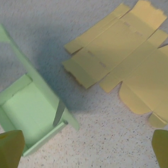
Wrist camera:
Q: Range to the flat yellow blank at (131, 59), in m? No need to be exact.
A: Close to 0.36m.
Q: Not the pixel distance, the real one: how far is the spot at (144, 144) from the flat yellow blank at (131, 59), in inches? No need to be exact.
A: Around 8in.
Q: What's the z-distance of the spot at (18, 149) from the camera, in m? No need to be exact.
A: 0.09m.
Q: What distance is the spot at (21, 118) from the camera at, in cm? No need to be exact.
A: Looks like 33cm.
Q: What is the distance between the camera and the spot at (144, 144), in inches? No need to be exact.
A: 12in, roughly.
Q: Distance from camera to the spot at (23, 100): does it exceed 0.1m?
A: Yes
